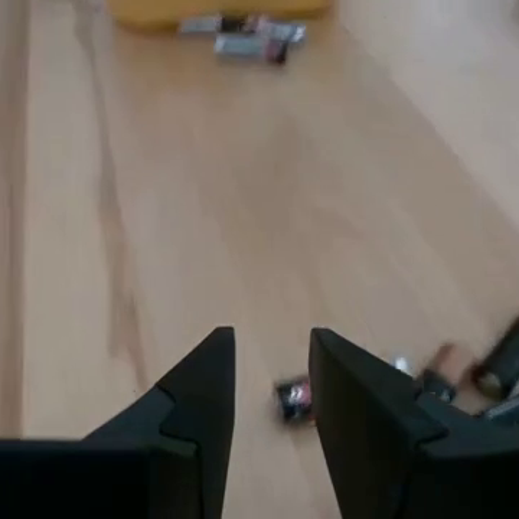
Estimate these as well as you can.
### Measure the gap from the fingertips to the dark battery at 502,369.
10.8 cm.

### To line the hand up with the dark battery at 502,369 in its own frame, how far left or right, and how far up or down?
Right 8.8 cm / down 4.0 cm.

